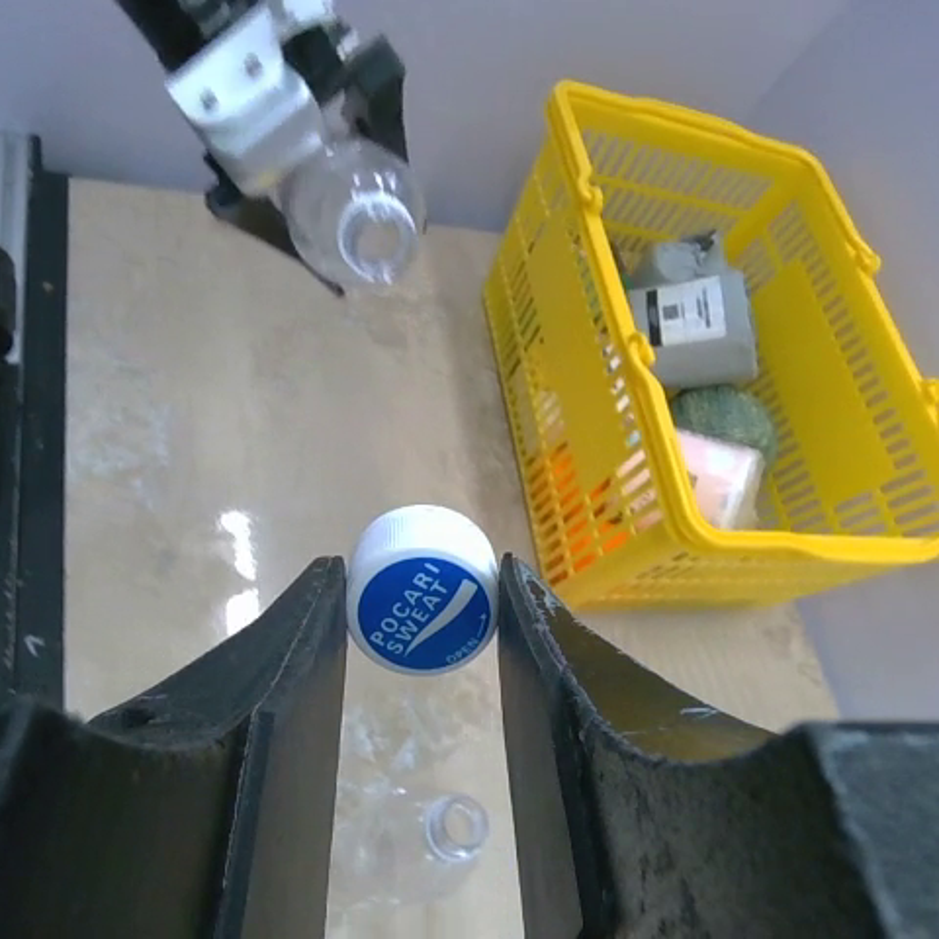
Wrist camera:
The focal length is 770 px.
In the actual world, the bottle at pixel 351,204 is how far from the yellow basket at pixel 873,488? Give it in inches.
23.1
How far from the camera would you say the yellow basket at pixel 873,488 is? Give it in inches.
26.9
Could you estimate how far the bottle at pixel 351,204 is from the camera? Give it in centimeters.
29.8
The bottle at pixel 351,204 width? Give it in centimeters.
5.6
